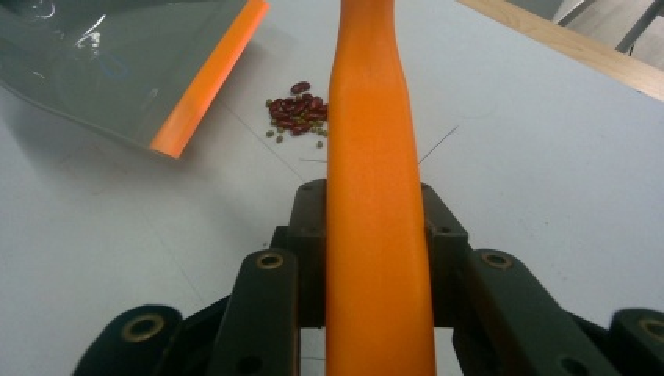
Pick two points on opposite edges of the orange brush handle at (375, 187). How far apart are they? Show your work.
Real size ~ 2.2 cm
Opposite edges: (328, 187), (418, 187)
Size in the image = 418 - 328 = 90 px
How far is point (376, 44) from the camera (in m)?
0.10
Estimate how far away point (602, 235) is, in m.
0.22
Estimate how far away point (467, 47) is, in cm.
33.3
